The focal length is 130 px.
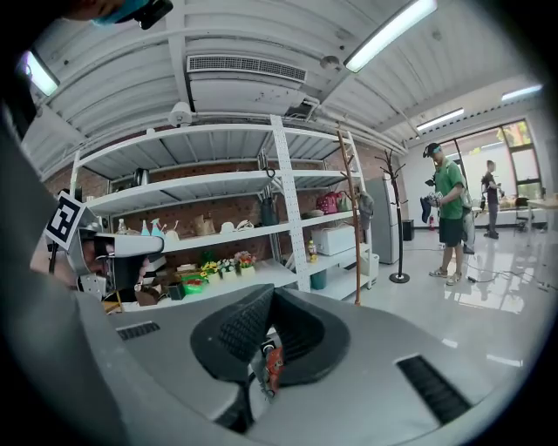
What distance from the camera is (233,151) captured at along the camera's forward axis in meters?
1.260

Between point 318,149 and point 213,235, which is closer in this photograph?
point 213,235

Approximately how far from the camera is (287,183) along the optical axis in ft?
3.308

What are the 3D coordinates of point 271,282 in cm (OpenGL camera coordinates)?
(-2.8, -46.2, -95.7)

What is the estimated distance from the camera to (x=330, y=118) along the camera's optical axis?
173.6cm

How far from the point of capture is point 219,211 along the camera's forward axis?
1445 millimetres

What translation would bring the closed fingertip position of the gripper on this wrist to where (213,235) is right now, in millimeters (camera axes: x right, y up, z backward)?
(-439, -41, -789)

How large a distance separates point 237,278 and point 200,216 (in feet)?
2.094

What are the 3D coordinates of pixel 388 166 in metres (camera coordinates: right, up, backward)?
(1.467, 0.724, -1.322)

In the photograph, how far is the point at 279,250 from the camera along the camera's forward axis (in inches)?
61.98

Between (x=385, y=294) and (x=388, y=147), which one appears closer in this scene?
(x=385, y=294)

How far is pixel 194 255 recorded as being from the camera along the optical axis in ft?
4.400

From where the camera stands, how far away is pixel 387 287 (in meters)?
1.281

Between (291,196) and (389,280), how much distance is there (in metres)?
1.808

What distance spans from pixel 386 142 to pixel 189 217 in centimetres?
429.8

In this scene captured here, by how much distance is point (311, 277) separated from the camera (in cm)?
140.5

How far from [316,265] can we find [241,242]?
0.870m

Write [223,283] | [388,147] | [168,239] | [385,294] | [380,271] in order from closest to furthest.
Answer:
1. [168,239]
2. [223,283]
3. [385,294]
4. [380,271]
5. [388,147]

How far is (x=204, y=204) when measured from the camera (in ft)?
4.541

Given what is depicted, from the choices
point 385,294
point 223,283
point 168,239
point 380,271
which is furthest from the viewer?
point 380,271

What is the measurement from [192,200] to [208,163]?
0.468 metres

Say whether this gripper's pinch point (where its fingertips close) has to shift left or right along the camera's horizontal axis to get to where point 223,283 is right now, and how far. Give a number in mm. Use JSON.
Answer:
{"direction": "left", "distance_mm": 430}

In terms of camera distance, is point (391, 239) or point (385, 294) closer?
point (385, 294)

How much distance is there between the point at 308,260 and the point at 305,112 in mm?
2157

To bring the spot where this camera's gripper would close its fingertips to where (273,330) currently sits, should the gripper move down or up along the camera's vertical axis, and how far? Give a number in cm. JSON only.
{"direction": "down", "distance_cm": 85.5}

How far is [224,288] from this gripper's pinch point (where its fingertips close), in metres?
1.025

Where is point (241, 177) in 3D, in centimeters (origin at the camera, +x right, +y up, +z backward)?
(-23.4, 31.9, -88.5)
